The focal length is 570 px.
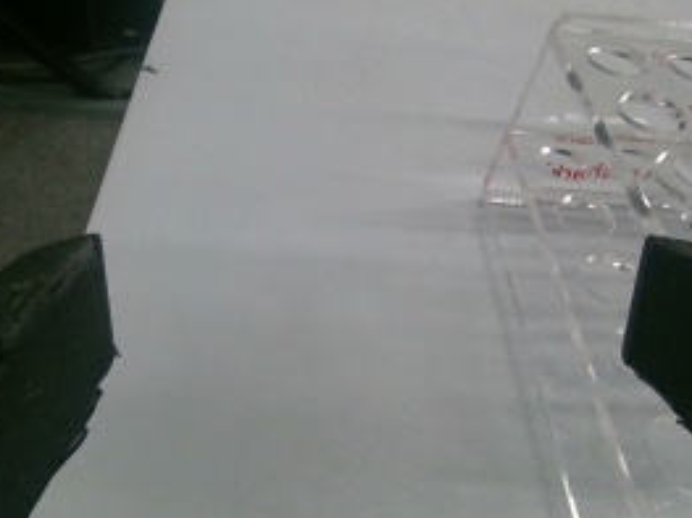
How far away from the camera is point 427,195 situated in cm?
22.3

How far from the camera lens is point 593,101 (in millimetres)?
150

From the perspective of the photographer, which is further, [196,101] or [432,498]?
[196,101]

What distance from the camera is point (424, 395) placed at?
0.17 meters

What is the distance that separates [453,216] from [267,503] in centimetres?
12.2

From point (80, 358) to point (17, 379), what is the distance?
0.01m

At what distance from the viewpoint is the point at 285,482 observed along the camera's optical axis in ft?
0.48

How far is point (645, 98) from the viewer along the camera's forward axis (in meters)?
0.15

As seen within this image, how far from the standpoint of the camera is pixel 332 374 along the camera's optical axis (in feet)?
0.55

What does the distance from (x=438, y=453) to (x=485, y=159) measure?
13.0 centimetres

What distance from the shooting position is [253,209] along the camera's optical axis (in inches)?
8.16

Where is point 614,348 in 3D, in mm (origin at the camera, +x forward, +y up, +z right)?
(186, -28, 84)

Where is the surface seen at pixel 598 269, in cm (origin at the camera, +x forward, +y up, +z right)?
(20.7, -0.4, 8.9)

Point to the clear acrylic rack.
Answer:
(672,159)

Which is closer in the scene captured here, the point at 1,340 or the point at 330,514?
the point at 1,340

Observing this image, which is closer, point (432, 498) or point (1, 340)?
point (1, 340)

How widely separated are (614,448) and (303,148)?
0.492 ft

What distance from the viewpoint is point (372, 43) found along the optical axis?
0.29m
